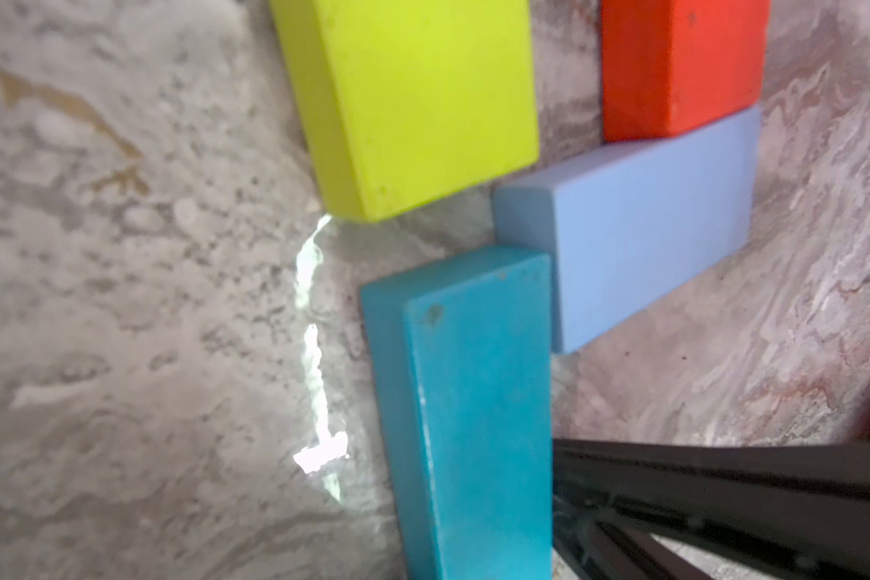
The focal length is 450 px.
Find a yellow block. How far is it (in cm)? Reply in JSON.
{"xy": [404, 43], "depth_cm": 5.1}
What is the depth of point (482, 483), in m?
0.078
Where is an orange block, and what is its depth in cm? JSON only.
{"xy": [682, 16], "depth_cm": 7.2}
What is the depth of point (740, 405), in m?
0.163
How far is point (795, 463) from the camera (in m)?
0.082
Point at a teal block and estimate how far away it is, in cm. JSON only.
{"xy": [457, 318], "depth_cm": 6.6}
